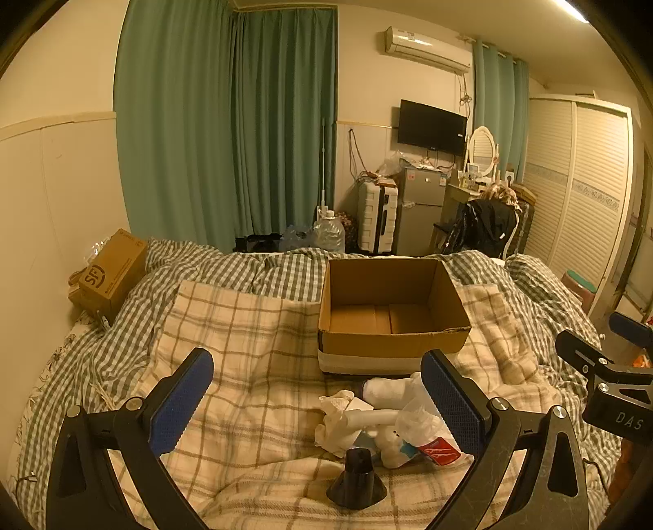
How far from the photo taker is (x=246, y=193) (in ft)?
7.206

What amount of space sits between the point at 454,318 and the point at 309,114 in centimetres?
220.4

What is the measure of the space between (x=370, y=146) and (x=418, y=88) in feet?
2.626

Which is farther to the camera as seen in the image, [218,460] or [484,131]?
[484,131]

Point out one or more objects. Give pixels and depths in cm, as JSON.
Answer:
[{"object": "white sock", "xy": [388, 389], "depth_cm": 29.6}, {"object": "black cone-shaped cap", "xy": [357, 477], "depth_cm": 16.8}, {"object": "closed brown SF carton", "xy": [112, 275], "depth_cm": 42.2}]

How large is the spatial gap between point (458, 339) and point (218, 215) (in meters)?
1.788

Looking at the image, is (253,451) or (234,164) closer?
(253,451)

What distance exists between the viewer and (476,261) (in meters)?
0.544

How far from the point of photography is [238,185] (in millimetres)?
2120

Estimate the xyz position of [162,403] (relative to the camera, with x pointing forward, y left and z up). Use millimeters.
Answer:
(62, 50, -40)

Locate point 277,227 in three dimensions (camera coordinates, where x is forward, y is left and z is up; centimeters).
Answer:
(241.5, 39.0, 50.1)

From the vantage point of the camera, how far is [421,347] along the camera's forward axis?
30.7cm

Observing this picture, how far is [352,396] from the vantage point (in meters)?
0.299

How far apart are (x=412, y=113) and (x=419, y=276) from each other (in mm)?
2100

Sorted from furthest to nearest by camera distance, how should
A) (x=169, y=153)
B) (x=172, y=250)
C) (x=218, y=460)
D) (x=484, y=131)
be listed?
(x=484, y=131) → (x=169, y=153) → (x=172, y=250) → (x=218, y=460)

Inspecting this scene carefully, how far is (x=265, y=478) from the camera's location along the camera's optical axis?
0.222 m

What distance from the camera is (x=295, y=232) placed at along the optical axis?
6.656 ft

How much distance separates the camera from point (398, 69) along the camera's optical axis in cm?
161.9
